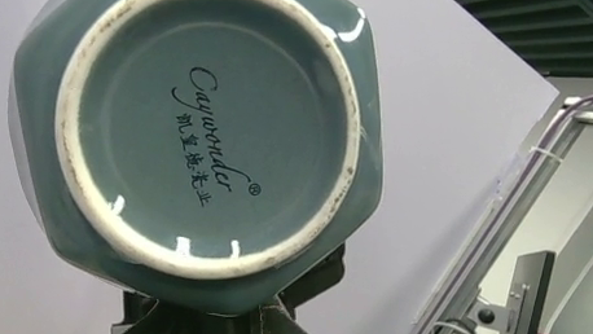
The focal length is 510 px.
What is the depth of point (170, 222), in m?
0.093
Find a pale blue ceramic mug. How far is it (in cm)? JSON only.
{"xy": [196, 118], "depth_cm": 9.2}
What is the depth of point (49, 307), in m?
0.656
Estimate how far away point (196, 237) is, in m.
0.093
